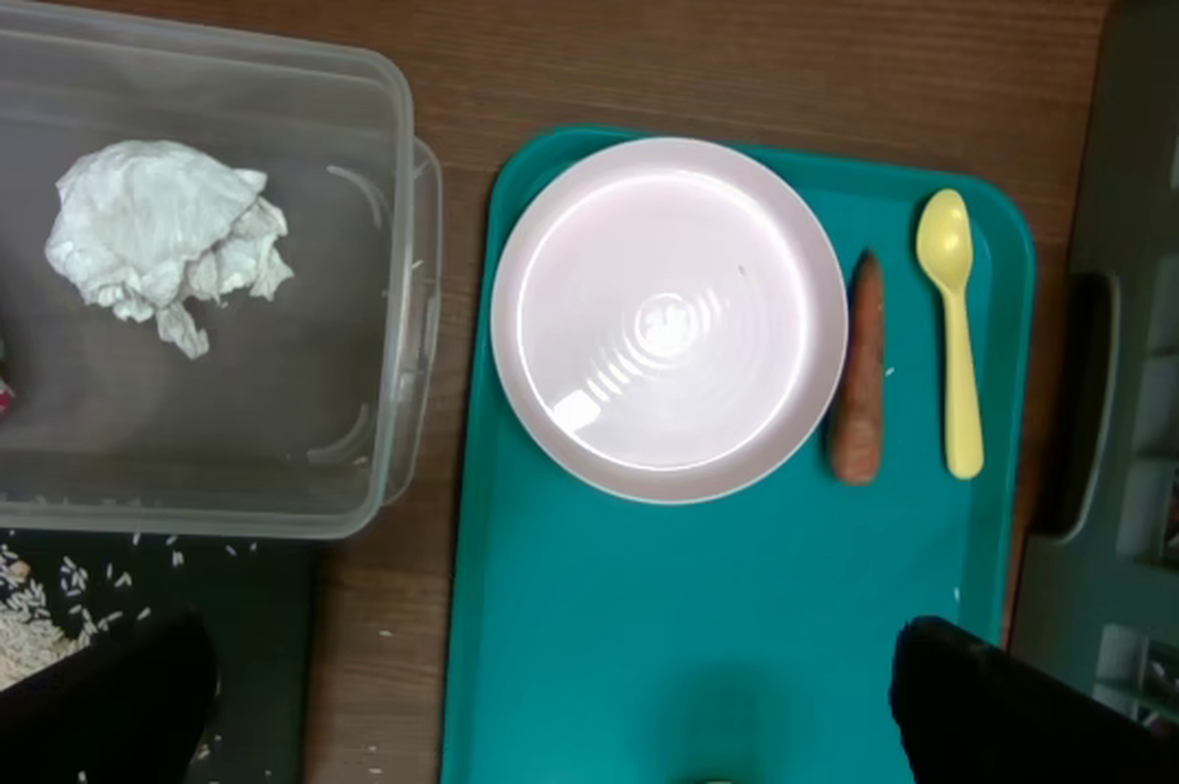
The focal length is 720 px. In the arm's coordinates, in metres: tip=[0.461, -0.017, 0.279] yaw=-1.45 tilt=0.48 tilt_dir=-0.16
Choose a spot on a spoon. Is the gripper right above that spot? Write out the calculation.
Spoon: pixel (941, 237)
Where the gripper would land: (479, 457)
Offset right in the picture ≈ 0.249 m
Offset up in the picture ≈ 0.119 m
Picture right, in the arm's axes = (cos(yaw), sin(yaw)) = (cos(-1.45), sin(-1.45)) = (0.121, -0.993)
Picture up, in the arm's axes = (-sin(yaw), cos(yaw)) = (0.993, 0.121)
Move = offset right × picture right + offset up × picture up = 0.249 × (0.121, -0.993) + 0.119 × (0.993, 0.121) = (0.148, -0.233) m
New position = tip + move = (0.461, -0.017) + (0.148, -0.233) = (0.609, -0.250) m
Length of the move = √(0.148² + (-0.233)²) = 0.276 m
Lined up (within 0.02 m)? 0.276 ≥ 0.02, so no
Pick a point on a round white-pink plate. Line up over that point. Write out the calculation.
Round white-pink plate: pixel (669, 303)
Where the gripper would land: (479, 457)
Offset right in the picture ≈ 0.100 m
Offset up in the picture ≈ 0.082 m
Picture right, in the arm's axes = (cos(yaw), sin(yaw)) = (cos(-1.45), sin(-1.45)) = (0.121, -0.993)
Picture up, in the arm's axes = (-sin(yaw), cos(yaw)) = (0.993, 0.121)
Move = offset right × picture right + offset up × picture up = 0.100 × (0.121, -0.993) + 0.082 × (0.993, 0.121) = (0.094, -0.089) m
New position = tip + move = (0.461, -0.017) + (0.094, -0.089) = (0.555, -0.106) m
Length of the move = √(0.094² + (-0.089)²) = 0.129 m
Already lined up (within 0.02 m)? 0.129 ≥ 0.02, so no
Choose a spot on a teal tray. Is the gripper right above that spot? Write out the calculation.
Teal tray: pixel (673, 631)
Where the gripper would land: (479, 457)
Offset right in the picture ≈ 0.105 m
Offset up in the picture ≈ -0.096 m
Picture right, in the arm's axes = (cos(yaw), sin(yaw)) = (cos(-1.45), sin(-1.45)) = (0.121, -0.993)
Picture up, in the arm's axes = (-sin(yaw), cos(yaw)) = (0.993, 0.121)
Move = offset right × picture right + offset up × picture up = 0.105 × (0.121, -0.993) + (-0.096) × (0.993, 0.121) = (-0.083, -0.116) m
New position = tip + move = (0.461, -0.017) + (-0.083, -0.116) = (0.378, -0.133) m
Length of the move = √((-0.083)² + (-0.116)²) = 0.143 m
Lined up (within 0.02 m)? 0.143 ≥ 0.02, so no
